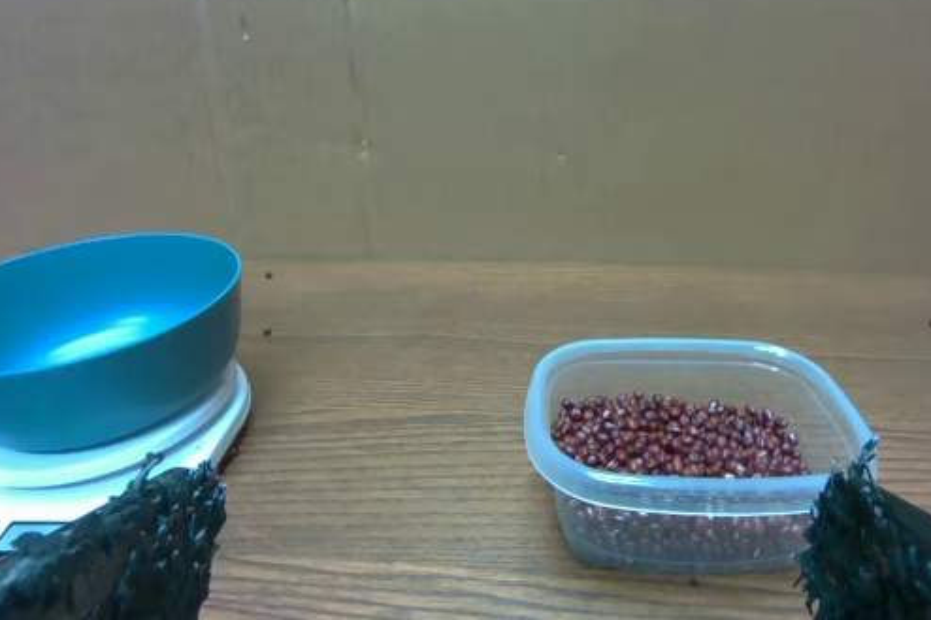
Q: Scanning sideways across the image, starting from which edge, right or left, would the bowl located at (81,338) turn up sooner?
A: left
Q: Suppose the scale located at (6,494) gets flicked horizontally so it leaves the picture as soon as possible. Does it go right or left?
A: left
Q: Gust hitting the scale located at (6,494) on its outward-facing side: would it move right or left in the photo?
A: right
